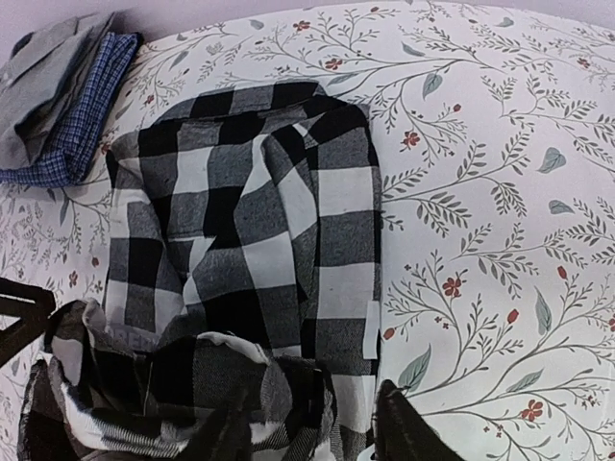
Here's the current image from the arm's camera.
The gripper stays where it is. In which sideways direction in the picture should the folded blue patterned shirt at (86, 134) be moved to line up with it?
Right.
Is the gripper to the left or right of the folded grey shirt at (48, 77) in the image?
Right.
